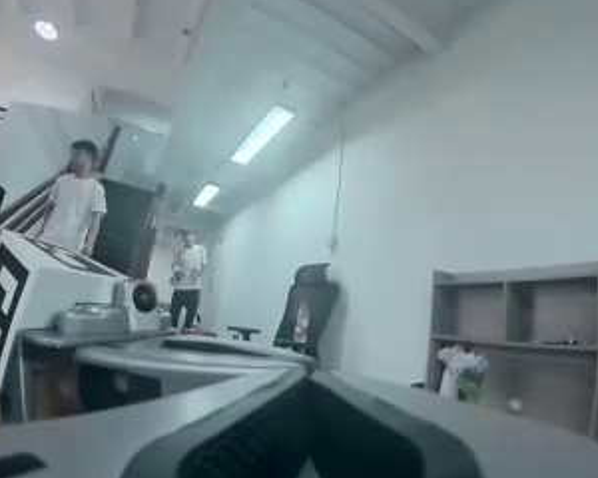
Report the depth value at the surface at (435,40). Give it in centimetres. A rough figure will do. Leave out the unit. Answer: 148
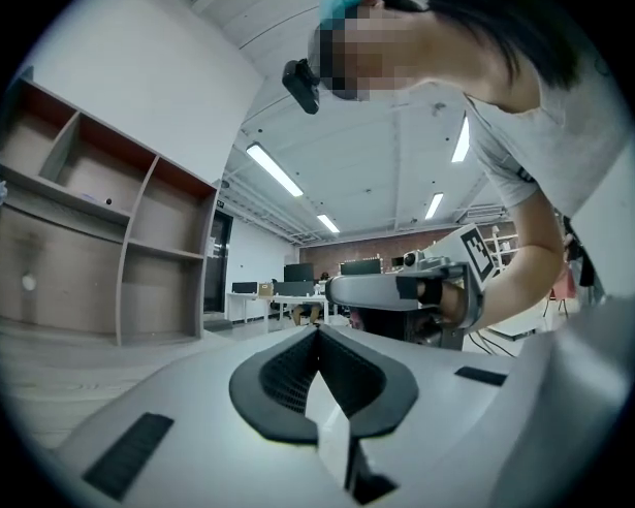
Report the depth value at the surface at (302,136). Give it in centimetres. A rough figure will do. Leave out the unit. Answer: 179
